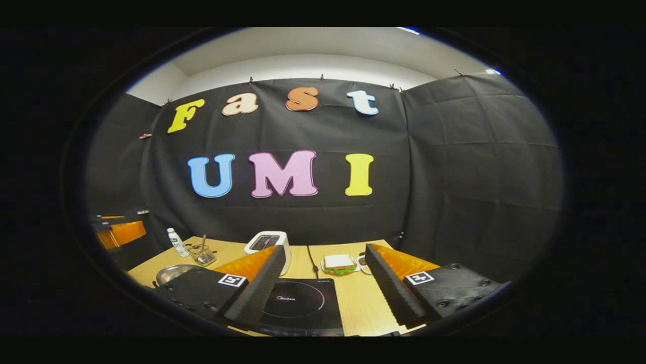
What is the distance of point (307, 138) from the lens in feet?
2.618

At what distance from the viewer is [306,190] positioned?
0.842 metres

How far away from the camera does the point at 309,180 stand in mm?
834

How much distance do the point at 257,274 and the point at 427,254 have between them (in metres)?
1.080

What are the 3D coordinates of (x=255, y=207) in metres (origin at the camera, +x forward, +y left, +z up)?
(0.822, 0.395, -0.084)

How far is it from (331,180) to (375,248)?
2.401 ft

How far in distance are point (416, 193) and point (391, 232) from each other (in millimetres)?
343

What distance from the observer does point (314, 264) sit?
0.555 m

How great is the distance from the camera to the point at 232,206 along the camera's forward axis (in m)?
0.800

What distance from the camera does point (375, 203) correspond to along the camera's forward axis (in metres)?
0.899

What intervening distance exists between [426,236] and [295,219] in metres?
0.851

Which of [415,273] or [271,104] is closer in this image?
[415,273]

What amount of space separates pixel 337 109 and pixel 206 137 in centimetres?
84.7

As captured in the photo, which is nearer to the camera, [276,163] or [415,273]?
[415,273]

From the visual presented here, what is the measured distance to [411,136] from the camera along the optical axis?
33.09 inches

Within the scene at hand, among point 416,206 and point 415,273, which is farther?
point 416,206

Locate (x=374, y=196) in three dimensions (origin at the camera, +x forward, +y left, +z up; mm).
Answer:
(891, -308, -18)

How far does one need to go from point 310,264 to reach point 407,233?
0.724 m

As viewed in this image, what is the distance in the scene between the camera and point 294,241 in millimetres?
878

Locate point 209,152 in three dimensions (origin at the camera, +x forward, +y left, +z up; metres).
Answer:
(0.688, 0.693, 0.289)

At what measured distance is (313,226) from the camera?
87.4cm
